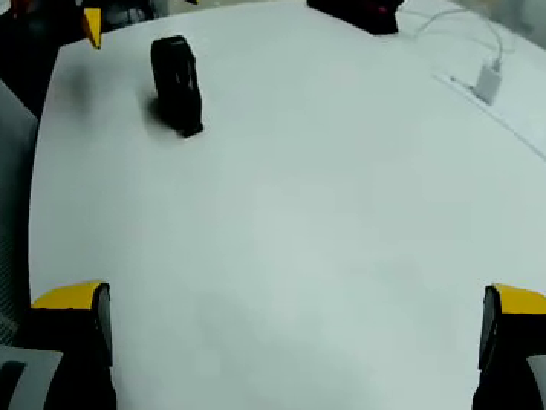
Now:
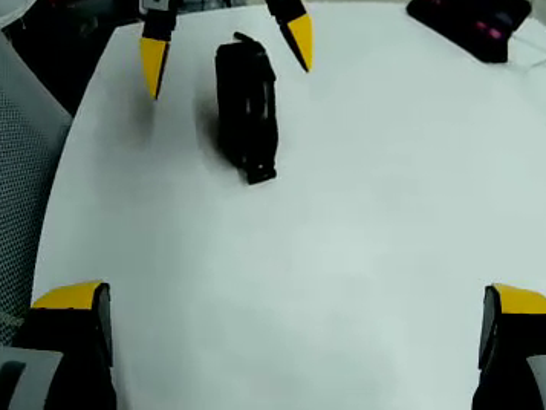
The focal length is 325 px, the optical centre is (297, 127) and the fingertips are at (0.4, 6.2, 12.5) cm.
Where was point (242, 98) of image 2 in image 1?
[172, 74]
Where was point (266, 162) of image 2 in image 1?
[196, 121]
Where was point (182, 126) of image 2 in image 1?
[130, 112]
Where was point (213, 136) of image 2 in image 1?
[154, 111]
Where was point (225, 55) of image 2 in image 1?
[157, 48]
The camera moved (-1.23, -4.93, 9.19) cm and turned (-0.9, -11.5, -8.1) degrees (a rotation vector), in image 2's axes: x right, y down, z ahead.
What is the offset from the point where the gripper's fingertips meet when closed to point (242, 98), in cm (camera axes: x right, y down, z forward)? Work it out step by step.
In image 1: (172, 74)
Lens distortion: too large to triangulate
Depth by eye ≈ 25.0 cm
Right of the camera = (x − centre x) × depth ÷ focal length = (242 − 297) × 25.0 ÷ 325 = -4.2 cm
Down from the camera = (y − centre y) × depth ÷ focal length = (98 − 127) × 25.0 ÷ 325 = -2.2 cm
From the fingertips = (right, down, depth) − fingertips = (-4.2, -2.2, 25.0) − (0.4, 6.2, 12.5) = (-4.6, -8.4, 12.5) cm
Between the fingers? no
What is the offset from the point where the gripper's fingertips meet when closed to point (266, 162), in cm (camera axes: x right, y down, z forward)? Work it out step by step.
In image 1: (196, 121)
Lens distortion: small
Without the rotation = (196, 121) rotated by (0.9, 11.5, 8.1) degrees = (266, 107)
Disparity in y = 107 − 162 = -55 px
Pixels from centre = 107 − 127 = -20 px
Depth = (focal length × move down − pixels from centre × move ahead) ÷ disparity = (325 × (-4.93) − (-20) × 9.19) ÷ (-55) = (-1602.25 − (-183.8)) ÷ (-55) = -1418.45 ÷ (-55) = 25.8 cm
Right of the camera = (x − centre x) × depth ÷ focal length = (266 − 297) × 25.8 ÷ 325 = -2.5 cm
Down from the camera = (y − centre y) × depth ÷ focal length = (162 − 127) × 25.8 ÷ 325 = 2.8 cm
From the fingertips = (right, down, depth) − fingertips = (-2.5, 2.8, 25.8) − (0.4, 6.2, 12.5) = (-2.9, -3.4, 13.3) cm
Between the fingers? no
